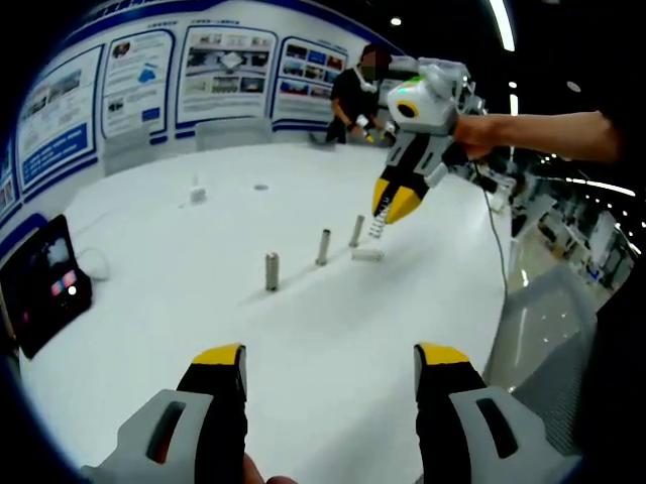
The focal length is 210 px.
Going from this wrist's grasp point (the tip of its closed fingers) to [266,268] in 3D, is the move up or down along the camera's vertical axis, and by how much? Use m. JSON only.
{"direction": "up", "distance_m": 0.033}

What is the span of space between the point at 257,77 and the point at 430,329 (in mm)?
2347

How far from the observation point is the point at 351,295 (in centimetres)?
27.6

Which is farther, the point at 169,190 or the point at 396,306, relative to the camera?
the point at 169,190

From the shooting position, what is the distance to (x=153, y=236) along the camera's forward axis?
0.297 meters

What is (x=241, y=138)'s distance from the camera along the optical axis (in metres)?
0.929

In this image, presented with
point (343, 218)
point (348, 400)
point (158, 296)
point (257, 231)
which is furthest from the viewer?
point (343, 218)

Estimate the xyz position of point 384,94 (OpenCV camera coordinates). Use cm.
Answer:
(75.3, -199.6, 220.6)

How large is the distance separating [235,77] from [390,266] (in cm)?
217.0

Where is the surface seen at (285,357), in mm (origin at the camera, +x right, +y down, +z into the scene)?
(-42, 111, 192)

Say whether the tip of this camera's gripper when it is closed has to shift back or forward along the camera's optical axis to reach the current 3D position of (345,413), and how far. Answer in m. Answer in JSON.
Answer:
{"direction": "forward", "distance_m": 0.036}

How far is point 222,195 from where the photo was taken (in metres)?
0.457

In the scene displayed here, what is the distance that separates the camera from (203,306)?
0.719 ft

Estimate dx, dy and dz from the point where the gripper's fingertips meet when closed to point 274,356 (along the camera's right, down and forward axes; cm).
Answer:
(-5.6, 5.2, 7.6)

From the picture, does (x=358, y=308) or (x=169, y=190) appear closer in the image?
(x=358, y=308)

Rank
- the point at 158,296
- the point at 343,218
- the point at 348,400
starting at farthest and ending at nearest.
1. the point at 343,218
2. the point at 158,296
3. the point at 348,400

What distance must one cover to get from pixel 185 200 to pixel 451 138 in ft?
1.724

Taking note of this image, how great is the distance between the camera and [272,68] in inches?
60.92

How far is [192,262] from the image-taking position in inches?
10.65

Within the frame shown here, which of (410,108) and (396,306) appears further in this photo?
(396,306)

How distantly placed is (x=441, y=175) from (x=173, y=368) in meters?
0.353

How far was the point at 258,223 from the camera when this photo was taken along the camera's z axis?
1.252 ft

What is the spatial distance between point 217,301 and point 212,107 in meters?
2.059

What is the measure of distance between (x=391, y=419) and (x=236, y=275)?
25.3cm

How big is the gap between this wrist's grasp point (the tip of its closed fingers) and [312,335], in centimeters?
11.3

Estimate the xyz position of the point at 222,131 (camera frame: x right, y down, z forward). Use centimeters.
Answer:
(-50.3, -55.9, 83.9)

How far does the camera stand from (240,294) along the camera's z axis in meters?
0.246
